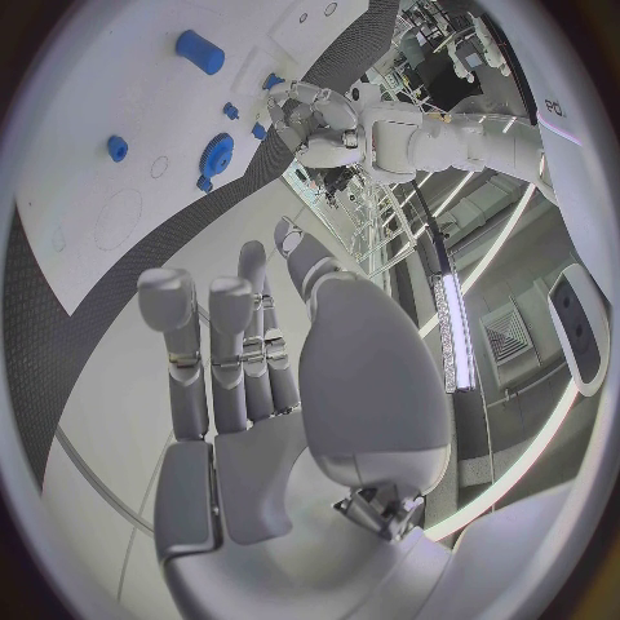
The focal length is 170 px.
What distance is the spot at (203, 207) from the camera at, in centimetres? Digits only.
31.8

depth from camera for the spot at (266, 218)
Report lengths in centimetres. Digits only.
115.6

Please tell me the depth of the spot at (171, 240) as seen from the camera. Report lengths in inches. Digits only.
10.9

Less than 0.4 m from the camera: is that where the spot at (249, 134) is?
yes

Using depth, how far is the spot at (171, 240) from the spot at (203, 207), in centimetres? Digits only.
9.2

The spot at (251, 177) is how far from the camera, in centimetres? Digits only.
44.6

